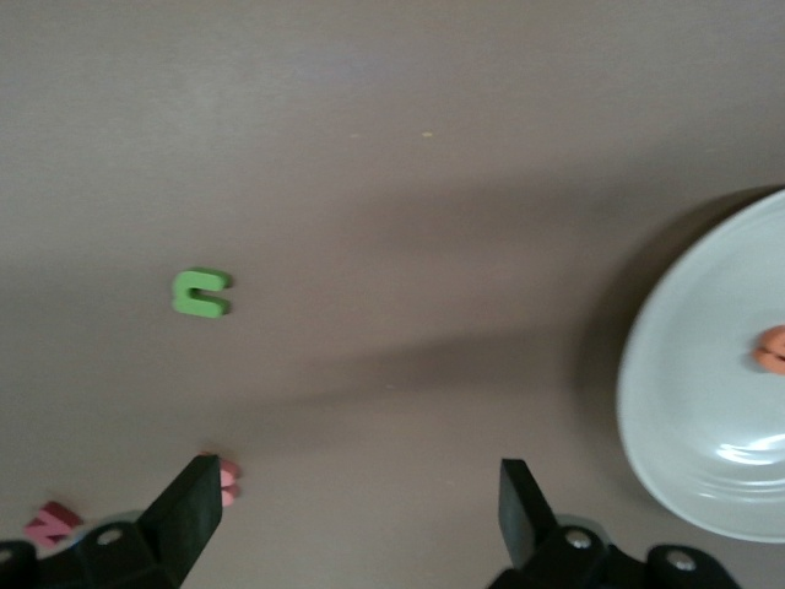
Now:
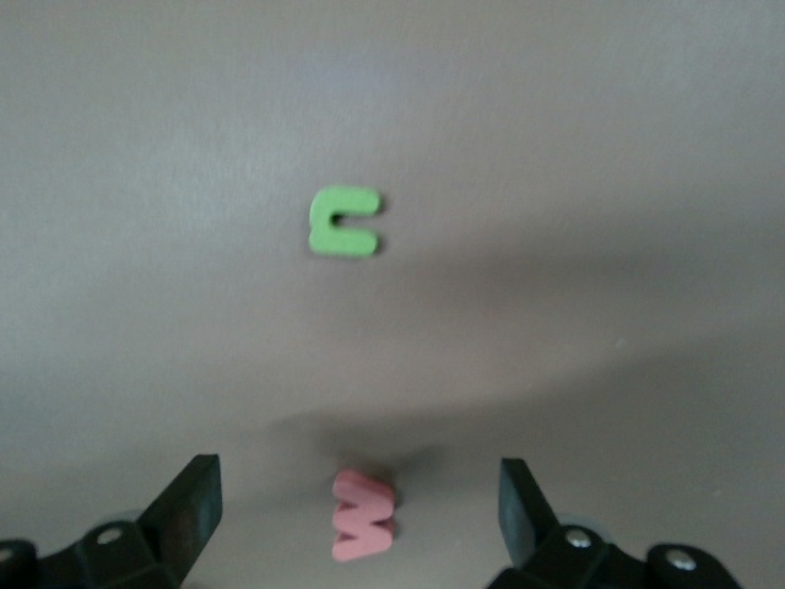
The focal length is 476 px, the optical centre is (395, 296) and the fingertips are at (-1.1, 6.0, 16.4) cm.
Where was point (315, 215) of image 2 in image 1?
[177, 289]
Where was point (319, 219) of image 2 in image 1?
[180, 291]
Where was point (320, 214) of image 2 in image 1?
[181, 289]
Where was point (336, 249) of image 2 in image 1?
[192, 313]
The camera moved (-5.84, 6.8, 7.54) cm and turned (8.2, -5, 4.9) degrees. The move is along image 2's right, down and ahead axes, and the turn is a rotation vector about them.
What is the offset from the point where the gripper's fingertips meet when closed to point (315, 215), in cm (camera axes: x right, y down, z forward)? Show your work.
In image 1: (177, 289)
Lens distortion: small
With the camera's turn undone = (177, 289) rotated by (-8.2, 5, -4.9) degrees = (226, 373)
Parallax in y = 373 − 215 = 158 px
Pixels from centre = 373 − 296 = 77 px
Depth = (focal length × move down − pixels from centre × move ahead) / parallax = (476 × 6.8 − 77 × 7.54) / 158 = (3236.8 − 580.58) / 158 = 2656.22 / 158 = 16.8 cm
Right of the camera = (x − centre x) × depth / focal length = (315 − 395) × 16.8 / 476 = -2.8 cm
Down from the camera = (y − centre y) × depth / focal length = (215 − 296) × 16.8 / 476 = -2.9 cm
From the fingertips = (right, down, depth) − fingertips = (-2.8, -2.9, 16.8) − (-1.1, 6.0, 16.4) = (-1.7, -8.9, 0.4) cm
Between the fingers? no
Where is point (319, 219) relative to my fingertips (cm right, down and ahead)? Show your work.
In image 1: (180, 291)
Lens distortion: small
With the camera's turn undone = (180, 291) rotated by (-8.2, 5, -4.9) degrees = (229, 375)
Parallax in y = 375 − 219 = 156 px
Pixels from centre = 375 − 296 = 79 px
Depth = (focal length × move down − pixels from centre × move ahead) / parallax = (476 × 6.8 − 79 × 7.54) / 156 = (3236.8 − 595.66) / 156 = 2641.14 / 156 = 16.9 cm
Right of the camera = (x − centre x) × depth / focal length = (319 − 395) × 16.9 / 476 = -2.7 cm
Down from the camera = (y − centre y) × depth / focal length = (219 − 296) × 16.9 / 476 = -2.7 cm
From the fingertips = (right, down, depth) − fingertips = (-2.7, -2.7, 16.9) − (-1.1, 6.0, 16.4) = (-1.6, -8.7, 0.5) cm
Between the fingers? no
